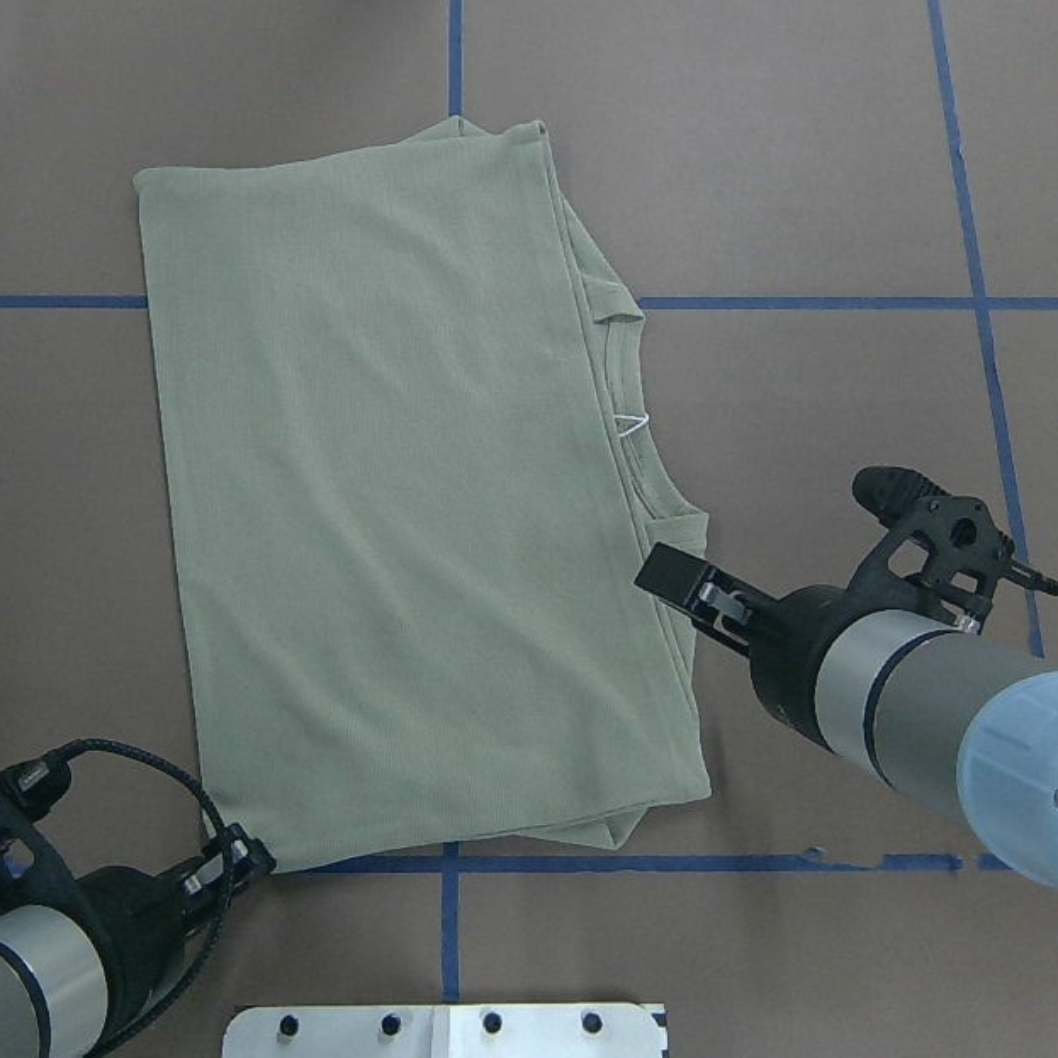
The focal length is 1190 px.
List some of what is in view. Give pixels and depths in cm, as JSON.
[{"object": "green long-sleeve shirt", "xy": [418, 498], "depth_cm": 83.2}]
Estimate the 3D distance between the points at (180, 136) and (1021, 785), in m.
0.774
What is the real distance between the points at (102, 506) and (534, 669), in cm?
32.5
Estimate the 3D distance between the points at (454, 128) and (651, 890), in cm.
57.9
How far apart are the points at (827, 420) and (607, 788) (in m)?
0.312
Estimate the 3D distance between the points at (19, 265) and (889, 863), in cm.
74.8
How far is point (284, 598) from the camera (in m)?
0.808
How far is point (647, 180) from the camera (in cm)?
93.7
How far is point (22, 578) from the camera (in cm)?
82.0
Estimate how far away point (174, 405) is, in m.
0.858
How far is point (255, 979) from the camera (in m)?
0.733
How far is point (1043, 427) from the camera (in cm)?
86.3
